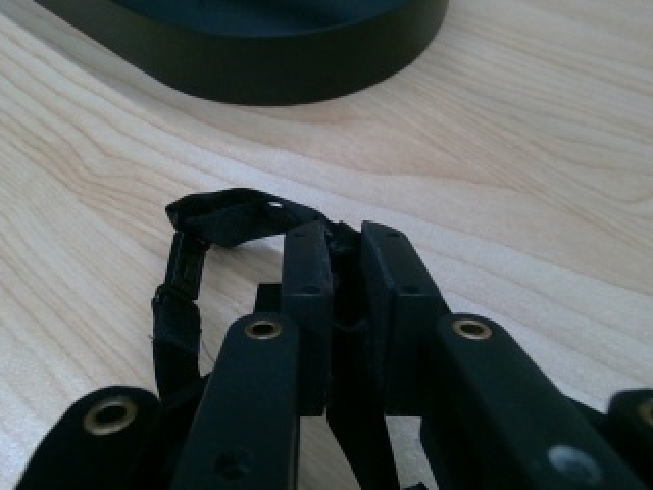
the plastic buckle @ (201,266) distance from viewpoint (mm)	115
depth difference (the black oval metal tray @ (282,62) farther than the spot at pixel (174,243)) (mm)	35
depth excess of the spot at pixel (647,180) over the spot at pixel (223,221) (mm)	40
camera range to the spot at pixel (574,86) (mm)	172
